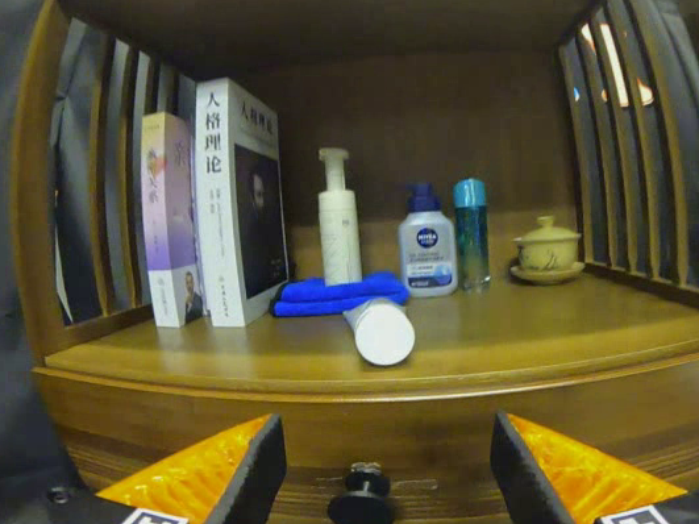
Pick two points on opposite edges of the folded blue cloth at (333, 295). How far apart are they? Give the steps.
Actual size ≈ 13.0 cm
Endpoints: (278, 300), (407, 289)
Apparent size = √((407 - 278)² + (300 - 289)²) = 129 px
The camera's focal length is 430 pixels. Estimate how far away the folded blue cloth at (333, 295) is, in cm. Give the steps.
Depth = focal length × actual size / apparent size = 430 × 13.0 / 129 = 43.3 cm
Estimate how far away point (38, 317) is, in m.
0.256
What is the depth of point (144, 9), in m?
0.325
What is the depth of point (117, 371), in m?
0.246
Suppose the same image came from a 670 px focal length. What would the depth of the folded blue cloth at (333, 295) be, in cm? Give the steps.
Depth = focal length × actual size / apparent size = 670 × 13.0 / 129 = 67.5 cm
